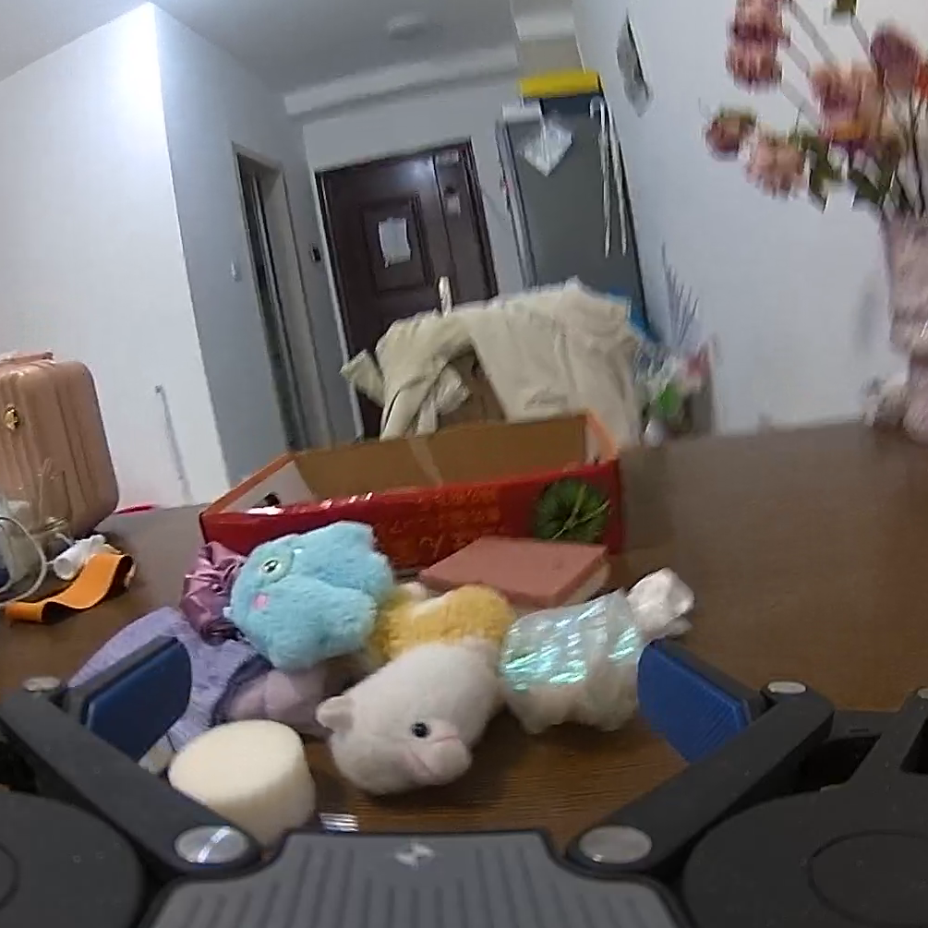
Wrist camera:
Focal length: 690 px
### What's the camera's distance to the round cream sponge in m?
0.257 meters

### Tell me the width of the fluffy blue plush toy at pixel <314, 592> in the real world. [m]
0.084 meters

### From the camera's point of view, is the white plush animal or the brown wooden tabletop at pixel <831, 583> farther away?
the brown wooden tabletop

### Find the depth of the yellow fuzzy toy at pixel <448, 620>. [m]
0.309 meters

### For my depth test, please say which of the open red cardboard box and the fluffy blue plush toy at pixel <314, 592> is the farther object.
the open red cardboard box

